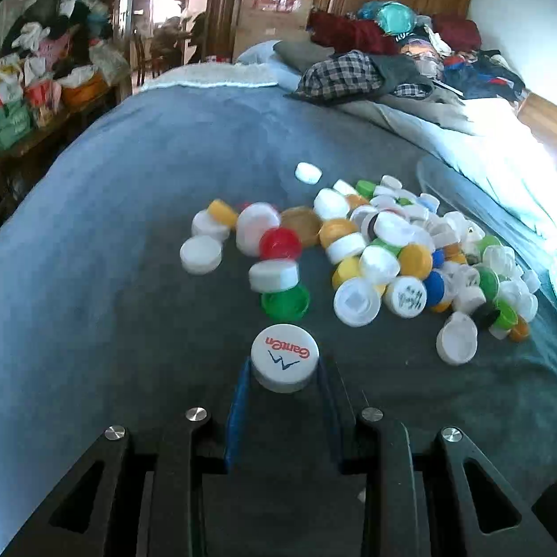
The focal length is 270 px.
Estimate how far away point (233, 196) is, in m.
0.248
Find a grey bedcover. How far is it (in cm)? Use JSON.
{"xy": [81, 305], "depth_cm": 15.1}
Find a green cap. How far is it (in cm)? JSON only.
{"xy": [285, 300], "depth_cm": 17.0}
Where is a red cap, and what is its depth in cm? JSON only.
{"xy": [280, 244], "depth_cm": 18.9}
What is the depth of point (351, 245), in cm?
18.9
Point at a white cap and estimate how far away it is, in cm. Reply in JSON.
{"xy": [285, 364], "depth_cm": 11.5}
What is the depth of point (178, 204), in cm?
22.8
